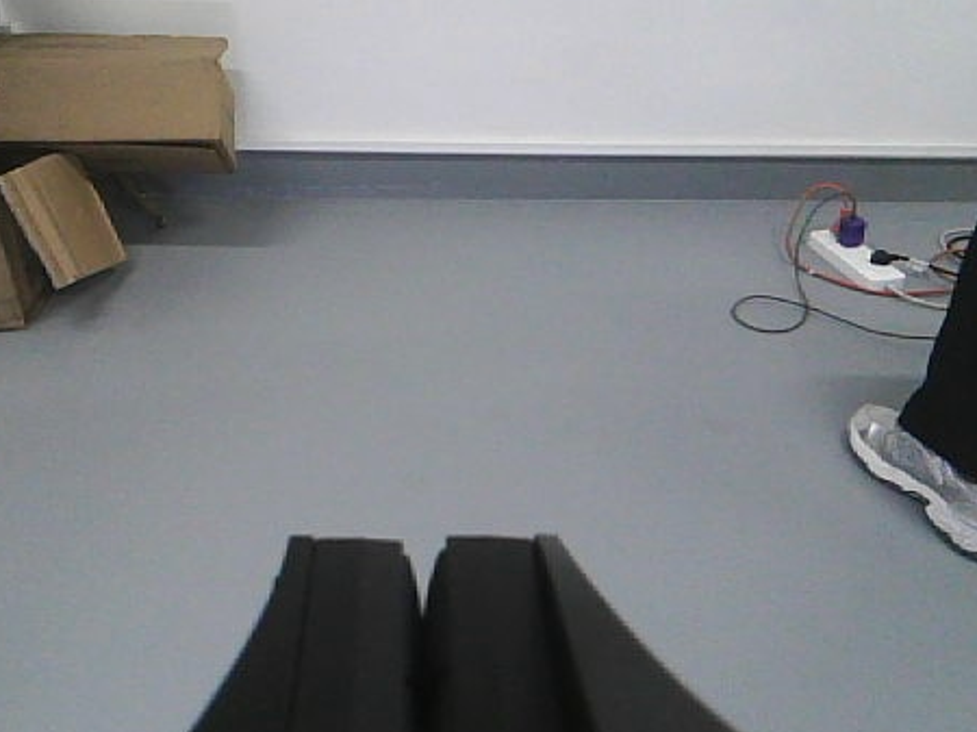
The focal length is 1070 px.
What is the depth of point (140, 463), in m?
1.583
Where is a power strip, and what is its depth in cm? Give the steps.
Position in the image: (854, 266)
Opposite edges: (807, 237), (902, 285)
Size in pixels = sqrt((902 - 807)^2 + (285 - 237)^2) = 106 px
Actual size ≈ 20.9 cm
Depth = focal length * actual size / size in pixels = 1070 * 20.9 / 106 = 211.0 cm
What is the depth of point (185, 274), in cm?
207.9
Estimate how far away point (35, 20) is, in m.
2.179
